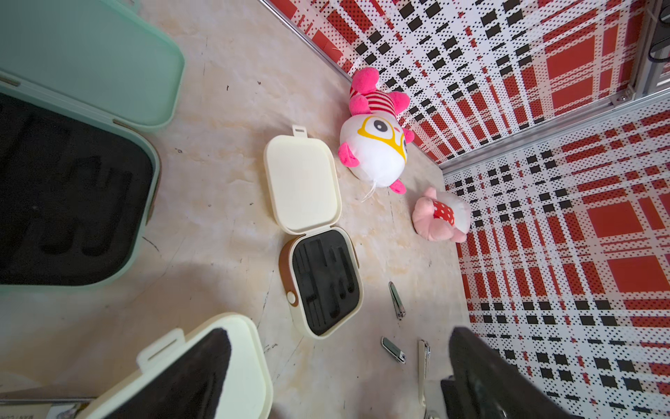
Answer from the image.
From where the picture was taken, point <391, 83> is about 542 millimetres away.
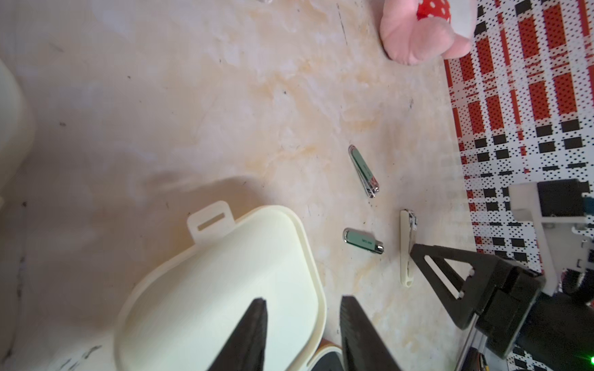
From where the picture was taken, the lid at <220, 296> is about 136 millimetres away.
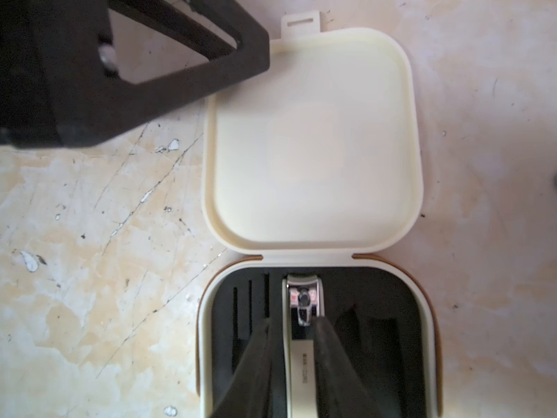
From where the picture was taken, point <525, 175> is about 112 millimetres away.
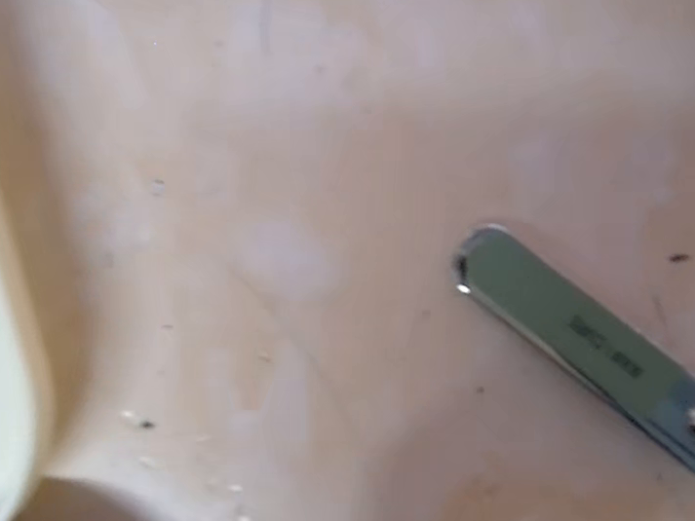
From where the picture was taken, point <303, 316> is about 122 millimetres away.
